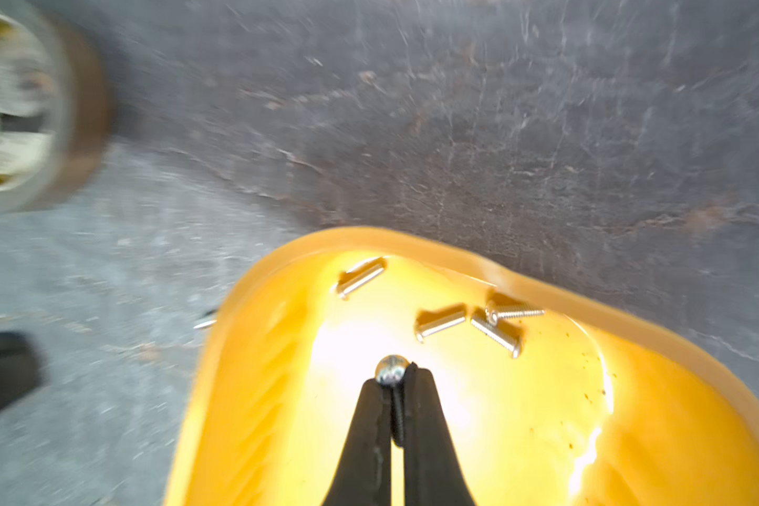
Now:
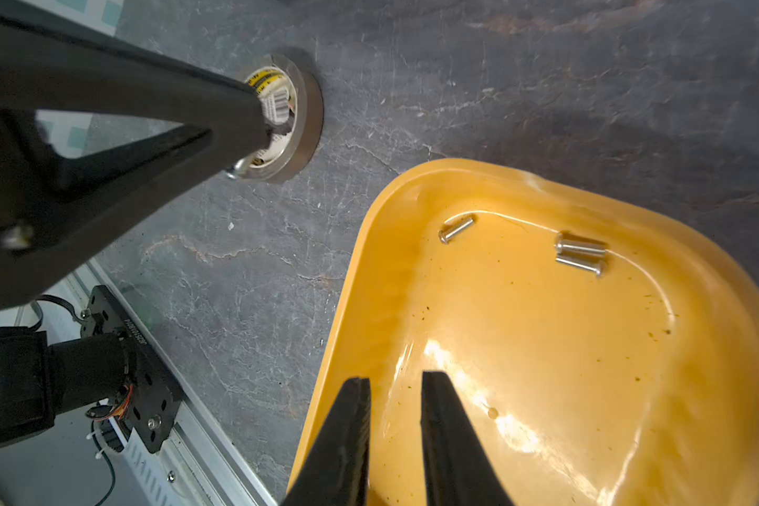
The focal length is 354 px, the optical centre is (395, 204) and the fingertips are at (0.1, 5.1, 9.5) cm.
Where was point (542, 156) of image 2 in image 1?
[441, 169]
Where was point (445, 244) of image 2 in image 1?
[345, 301]
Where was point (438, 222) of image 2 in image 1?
[333, 269]
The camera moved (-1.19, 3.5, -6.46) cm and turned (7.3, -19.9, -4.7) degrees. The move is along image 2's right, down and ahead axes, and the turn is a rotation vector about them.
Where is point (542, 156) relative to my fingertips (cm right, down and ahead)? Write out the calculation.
In image 1: (441, 169)
Lens distortion: small
With the camera's turn undone = (441, 169) rotated by (-7.3, 19.9, 4.7) degrees = (578, 223)
Shift in y = 223 - 156 = 67 px
Pixels from centre = 223 - 204 = 19 px
Depth = (focal length * move down - pixels from centre * move ahead) / shift = (354 * 3.5 - 19 * (-6.46)) / 67 = (1239 - (-122.74)) / 67 = 1361.74 / 67 = 20.3 cm
Right of the camera: about 8.4 cm
Down from the camera: about -2.6 cm
Offset = (right, down, depth) - fingertips = (8.4, -2.6, 20.3) - (0.1, 5.1, 9.5) = (8.3, -7.7, 10.8) cm
Between the fingers? no
